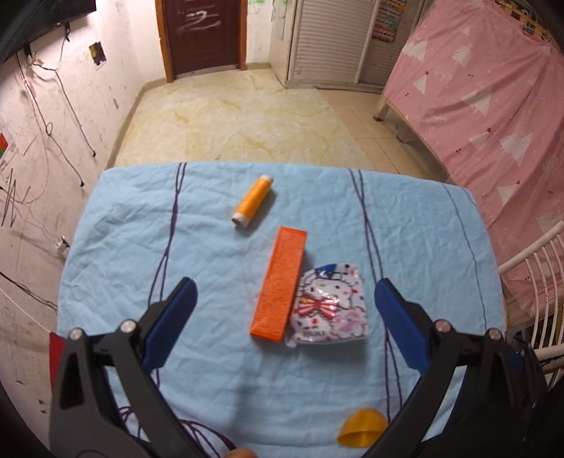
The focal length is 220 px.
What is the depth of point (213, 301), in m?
0.168
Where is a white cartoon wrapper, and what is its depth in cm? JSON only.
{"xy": [330, 307], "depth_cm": 14.1}
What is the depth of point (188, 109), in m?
1.532
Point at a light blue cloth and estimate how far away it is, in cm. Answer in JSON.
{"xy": [279, 401], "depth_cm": 13.1}
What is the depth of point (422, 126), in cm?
121.2
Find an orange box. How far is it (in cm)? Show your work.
Position in the image: (279, 286)
Edge pixels: (264, 279), (295, 288)
Size in pixels = √((295 - 264)² + (288 - 279)²) = 32 px
True size ≈ 2.4 cm
Distance from the camera = focal length × true size / size in pixels = 220 × 2.4 / 32 = 16.5 cm
